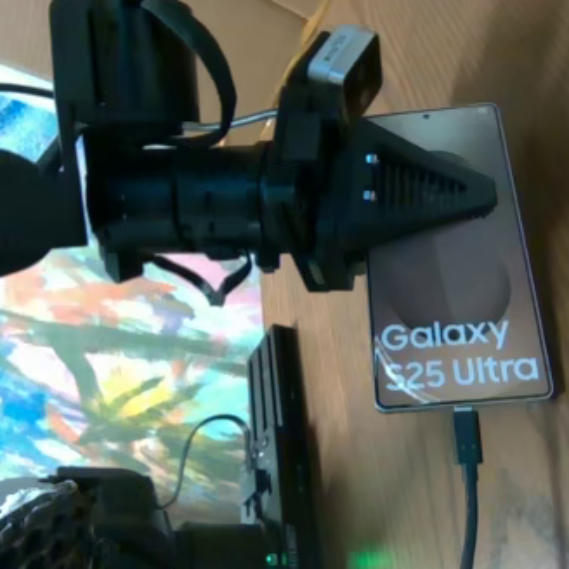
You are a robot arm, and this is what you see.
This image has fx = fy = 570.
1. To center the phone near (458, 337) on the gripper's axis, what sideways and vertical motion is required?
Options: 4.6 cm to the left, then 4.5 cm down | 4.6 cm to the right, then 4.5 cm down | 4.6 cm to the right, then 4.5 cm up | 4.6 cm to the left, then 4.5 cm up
4.6 cm to the right, then 4.5 cm down
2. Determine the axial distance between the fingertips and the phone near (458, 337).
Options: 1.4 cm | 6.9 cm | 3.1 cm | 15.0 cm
15.0 cm
